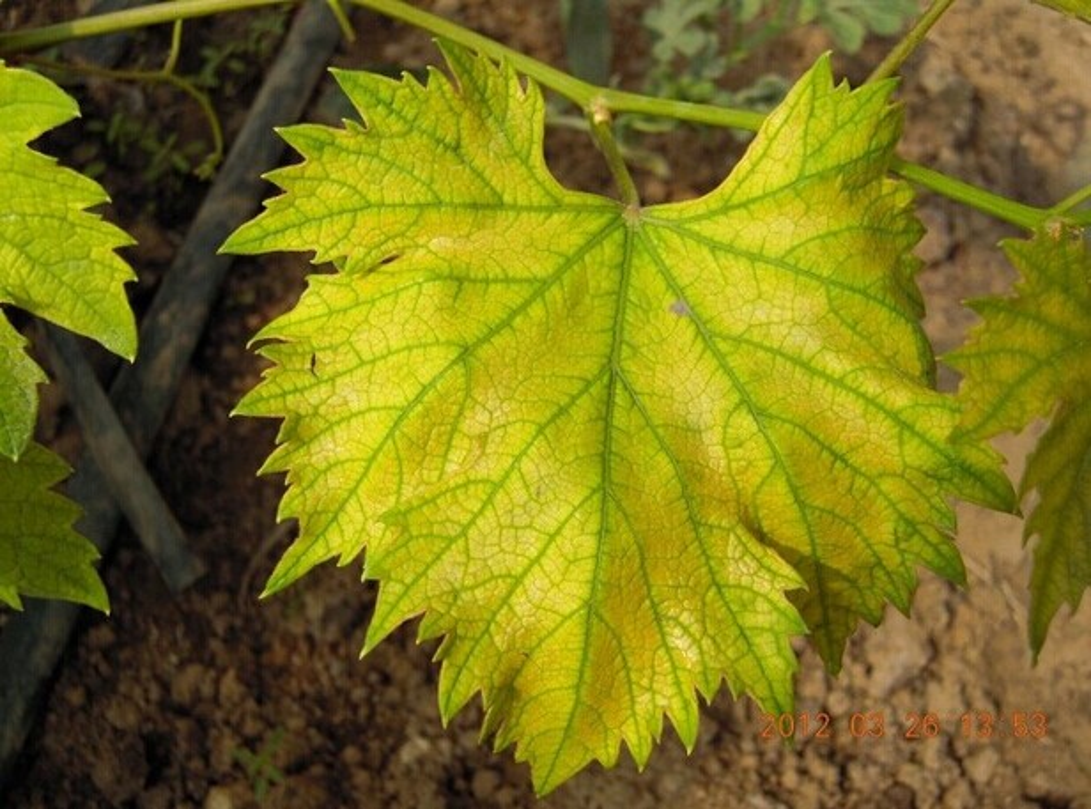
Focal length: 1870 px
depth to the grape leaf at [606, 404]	32 cm
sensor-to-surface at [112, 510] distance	45 cm
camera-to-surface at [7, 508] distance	35 cm
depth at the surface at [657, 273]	33 cm
